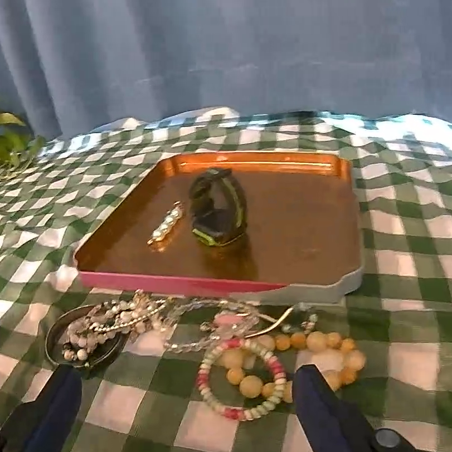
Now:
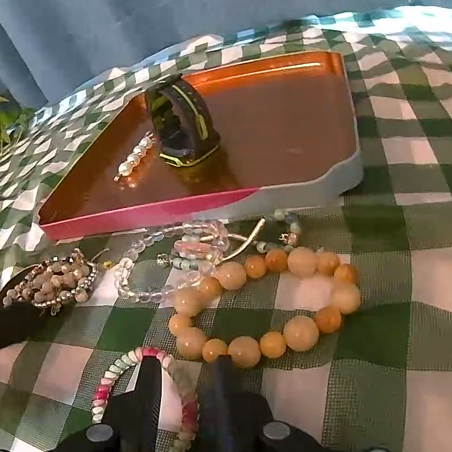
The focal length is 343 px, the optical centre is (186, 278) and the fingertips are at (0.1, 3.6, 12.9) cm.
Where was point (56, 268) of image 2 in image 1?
[104, 317]
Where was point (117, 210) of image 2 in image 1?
[161, 277]
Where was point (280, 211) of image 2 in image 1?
[303, 304]
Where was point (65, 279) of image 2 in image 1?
[114, 328]
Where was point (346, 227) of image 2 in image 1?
[346, 320]
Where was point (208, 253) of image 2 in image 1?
[243, 327]
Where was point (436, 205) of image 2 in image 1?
[412, 312]
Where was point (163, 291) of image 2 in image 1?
[205, 351]
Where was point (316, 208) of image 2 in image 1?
[328, 305]
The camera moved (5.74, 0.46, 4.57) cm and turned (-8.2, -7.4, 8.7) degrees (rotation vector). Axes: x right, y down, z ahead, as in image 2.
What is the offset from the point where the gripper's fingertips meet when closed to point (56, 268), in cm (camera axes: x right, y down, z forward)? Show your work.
In image 1: (104, 317)
Lens distortion: small
Corrected for the turn = (104, 317) rotated by (8.2, 7.4, -8.7) degrees = (153, 276)
Shift in x = 153 - 56 = 97 px
Pixels from centre = 153 - 186 = -33 px
Depth = (focal length · move right - pixels from centre · move ahead) / shift = (343 · 5.74 - (-33) · 4.57) / 97 = (1968.82 - (-150.81)) / 97 = 2119.63 / 97 = 21.9 cm
Right of the camera ≈ -8.8 cm
Down from the camera ≈ -0.7 cm
Offset = (right, down, depth) - fingertips = (-8.8, -0.7, 21.9) - (0.1, 3.6, 12.9) = (-8.9, -4.3, 9.0) cm
Between the fingers? no
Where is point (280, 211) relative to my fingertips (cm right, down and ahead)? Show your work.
In image 1: (303, 304)
Lens distortion: small
Corrected for the turn = (303, 304) rotated by (8.2, 7.4, -8.7) degrees = (354, 232)
Shift in x = 354 - 280 = 74 px
Pixels from centre = 354 - 186 = 168 px
Depth = (focal length · move right - pixels from centre · move ahead) / shift = (343 · 5.74 - 168 · 4.57) / 74 = (1968.82 - 767.76) / 74 = 1201.06 / 74 = 16.2 cm
Right of the camera ≈ 4.6 cm
Down from the camera ≈ -3.3 cm
Offset = (right, down, depth) - fingertips = (4.6, -3.3, 16.2) - (0.1, 3.6, 12.9) = (4.5, -6.9, 3.3) cm
Between the fingers? no
